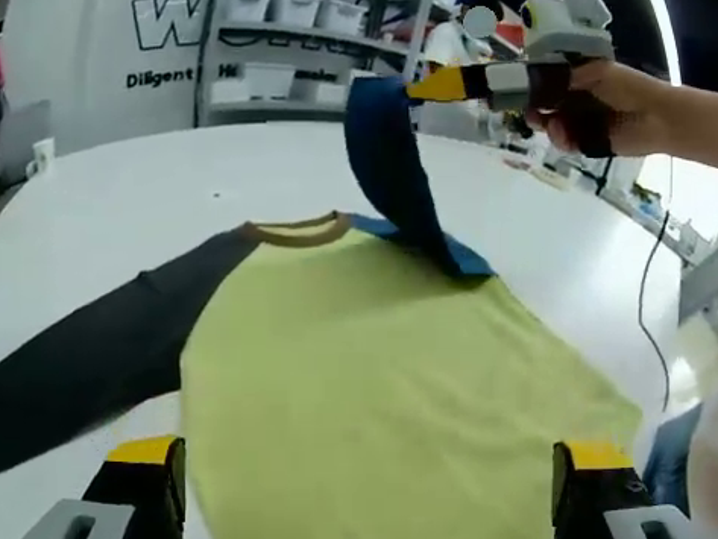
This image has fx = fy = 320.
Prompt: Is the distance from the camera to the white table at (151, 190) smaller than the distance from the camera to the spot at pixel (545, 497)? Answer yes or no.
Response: no

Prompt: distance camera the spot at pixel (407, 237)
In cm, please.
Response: around 38.8 centimeters

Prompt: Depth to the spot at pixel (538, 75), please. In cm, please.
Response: around 18.5 centimeters

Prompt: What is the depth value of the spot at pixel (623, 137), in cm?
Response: around 18.3 centimeters

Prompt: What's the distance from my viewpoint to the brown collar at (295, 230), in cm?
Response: around 38.0 centimeters

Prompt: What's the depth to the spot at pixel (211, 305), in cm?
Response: around 25.2 centimeters

